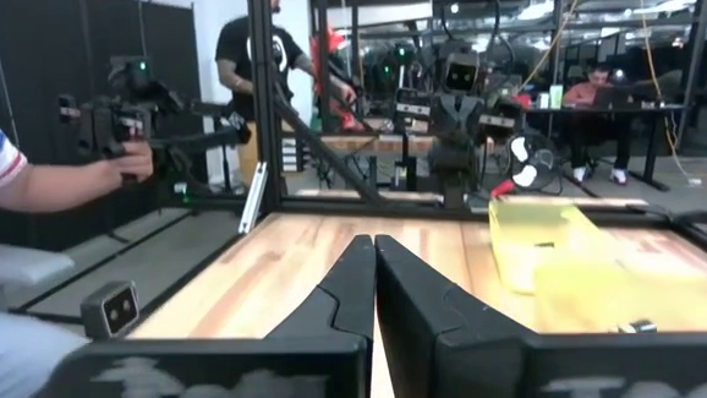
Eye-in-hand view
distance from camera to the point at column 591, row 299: 42.3 cm
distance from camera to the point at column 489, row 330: 6.1 cm
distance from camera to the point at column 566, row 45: 401.4 cm
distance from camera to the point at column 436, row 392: 6.3 cm
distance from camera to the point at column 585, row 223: 56.9 cm
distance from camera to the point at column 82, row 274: 251.0 cm
